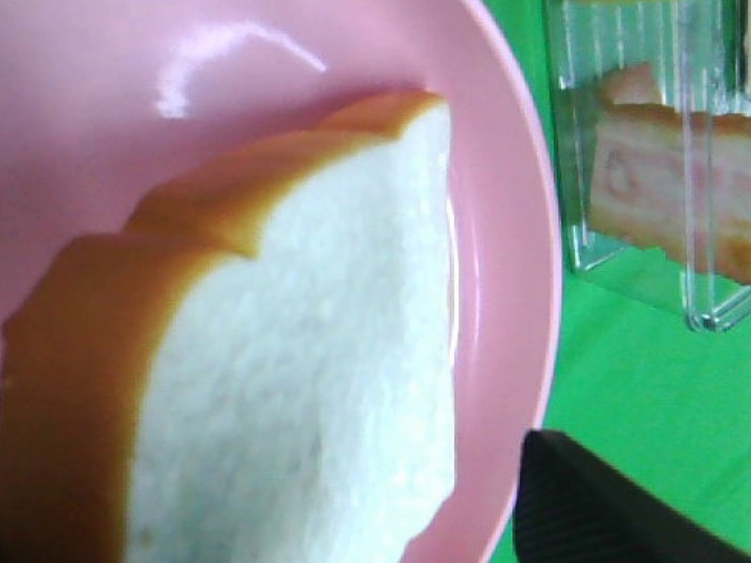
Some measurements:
Operator: Determine if the pink plate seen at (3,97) is positioned left of the end effector.
1. No
2. Yes
Robot: 2
Operator: If the end effector travels 2 cm straight along where it's pointed, does it stop short of the pink plate?
1. Yes
2. No
Robot: 1
Operator: In this camera frame, is the pink plate above or below where the gripper is pointing, i.e. should it move up or down?
1. up
2. down
Robot: 1
